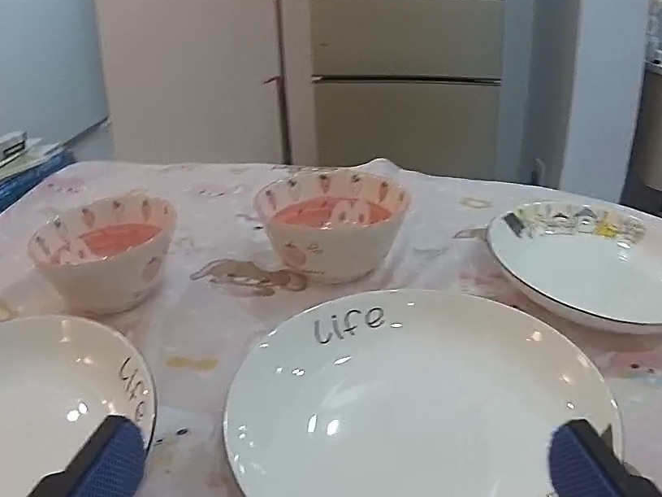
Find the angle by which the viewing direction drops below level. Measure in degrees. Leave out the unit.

29

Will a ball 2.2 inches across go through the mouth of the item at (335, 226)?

Yes.

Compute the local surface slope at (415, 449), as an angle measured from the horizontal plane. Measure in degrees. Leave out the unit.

1

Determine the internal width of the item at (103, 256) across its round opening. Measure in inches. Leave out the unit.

4.5

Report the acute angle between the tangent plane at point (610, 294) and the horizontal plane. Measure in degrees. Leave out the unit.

1

